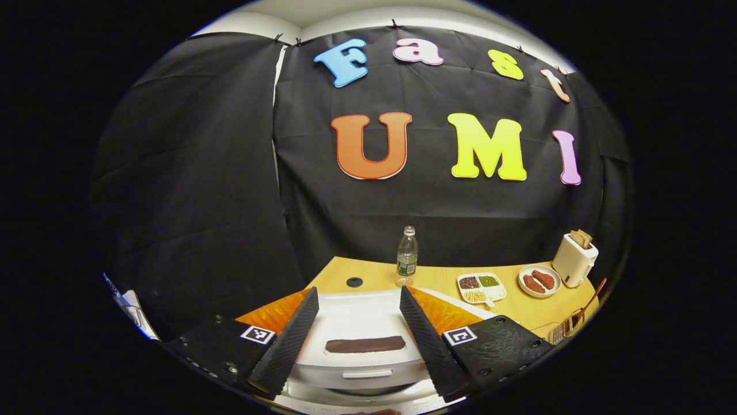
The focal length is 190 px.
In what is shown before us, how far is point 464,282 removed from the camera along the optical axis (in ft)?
1.633

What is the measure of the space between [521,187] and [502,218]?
180 millimetres

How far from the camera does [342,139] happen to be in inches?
27.01

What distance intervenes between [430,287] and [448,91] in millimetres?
821

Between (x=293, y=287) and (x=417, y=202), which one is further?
(x=293, y=287)

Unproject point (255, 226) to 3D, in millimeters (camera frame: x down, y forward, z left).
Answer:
(80, 671, 474)

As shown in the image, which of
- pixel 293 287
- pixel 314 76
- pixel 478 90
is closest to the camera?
pixel 478 90

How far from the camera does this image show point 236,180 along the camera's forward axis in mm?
574

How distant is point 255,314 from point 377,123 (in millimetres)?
741

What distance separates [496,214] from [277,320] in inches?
31.15

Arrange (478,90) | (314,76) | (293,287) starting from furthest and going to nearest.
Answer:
(293,287)
(314,76)
(478,90)

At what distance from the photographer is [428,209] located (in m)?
0.677

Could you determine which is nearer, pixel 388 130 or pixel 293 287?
pixel 388 130

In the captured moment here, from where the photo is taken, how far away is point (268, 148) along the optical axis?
67.3cm

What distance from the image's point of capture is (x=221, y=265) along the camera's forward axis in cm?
53.0

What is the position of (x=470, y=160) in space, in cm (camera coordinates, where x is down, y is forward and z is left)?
(-21.6, 60.3, -39.1)

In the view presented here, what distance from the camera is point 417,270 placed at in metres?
0.611

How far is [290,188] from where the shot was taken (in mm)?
775

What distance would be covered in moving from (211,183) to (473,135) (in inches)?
39.59

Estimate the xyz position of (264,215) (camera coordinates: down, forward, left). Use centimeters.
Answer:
(2.5, 70.5, 44.7)

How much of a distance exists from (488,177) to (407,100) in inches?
18.44

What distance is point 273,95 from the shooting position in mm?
627

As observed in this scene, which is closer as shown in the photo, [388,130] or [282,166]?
[388,130]
